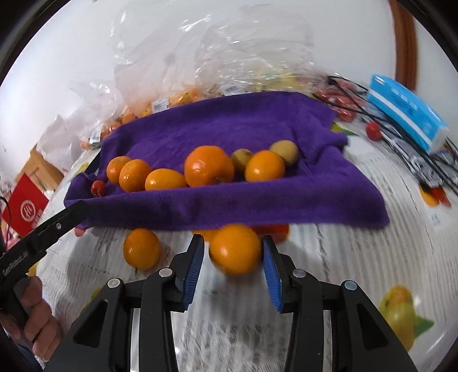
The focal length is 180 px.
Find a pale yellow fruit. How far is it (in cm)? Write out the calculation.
Location: (286, 149)
Endpoints: (276, 141), (296, 160)
Span in the image = sqrt((296 - 276)^2 + (160 - 141)^2) = 28 px
Physical span: about 2.6 cm
Distance from the camera = focal length * physical span / span in the image = 180 * 2.6 / 28 = 16.7 cm
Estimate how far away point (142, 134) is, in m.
0.287
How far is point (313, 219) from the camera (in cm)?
12.6
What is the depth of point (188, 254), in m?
0.092
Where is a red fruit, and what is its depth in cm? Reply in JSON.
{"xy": [372, 128], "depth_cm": 17.5}
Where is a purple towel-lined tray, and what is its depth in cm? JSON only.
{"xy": [323, 189], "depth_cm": 10.6}
